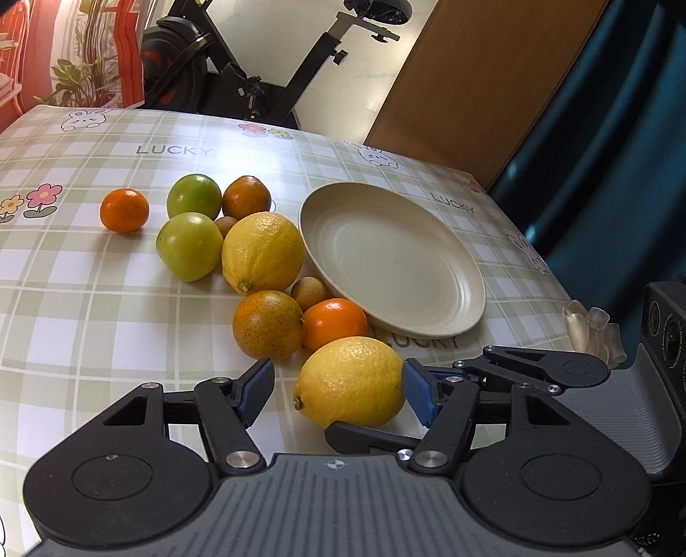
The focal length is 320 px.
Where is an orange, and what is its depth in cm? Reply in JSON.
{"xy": [124, 209], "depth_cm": 19.5}
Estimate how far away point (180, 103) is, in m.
0.937
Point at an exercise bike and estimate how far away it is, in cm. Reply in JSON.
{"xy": [177, 49], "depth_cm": 78.0}
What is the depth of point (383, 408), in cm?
14.4
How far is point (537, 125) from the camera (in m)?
0.534
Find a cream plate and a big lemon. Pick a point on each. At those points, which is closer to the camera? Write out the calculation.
Cream plate: pixel (380, 250), depth ≈ 31.0 cm
Big lemon: pixel (348, 381), depth ≈ 14.2 cm
Depths: 14.2 < 31.0
Closer to the camera: big lemon
